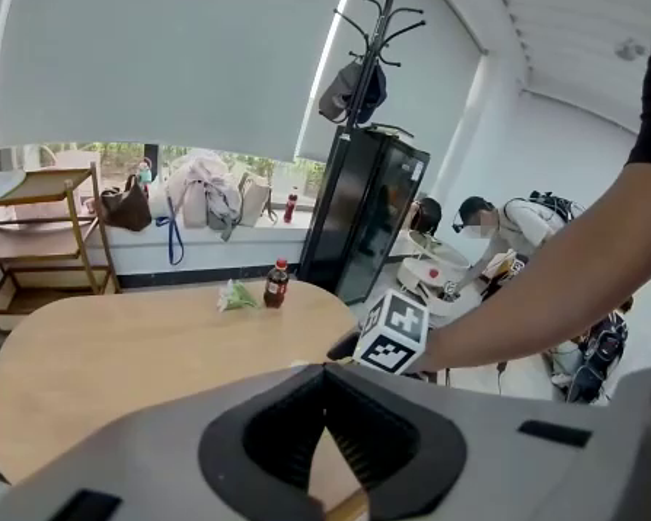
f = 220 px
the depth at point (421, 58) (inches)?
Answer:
49.8 inches.
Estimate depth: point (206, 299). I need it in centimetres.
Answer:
58.5 centimetres.
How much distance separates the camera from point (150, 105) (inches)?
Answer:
29.0 inches.
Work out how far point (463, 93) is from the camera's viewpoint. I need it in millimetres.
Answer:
1718 millimetres.
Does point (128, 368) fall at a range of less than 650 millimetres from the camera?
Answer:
Yep.
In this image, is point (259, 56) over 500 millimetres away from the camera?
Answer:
Yep.
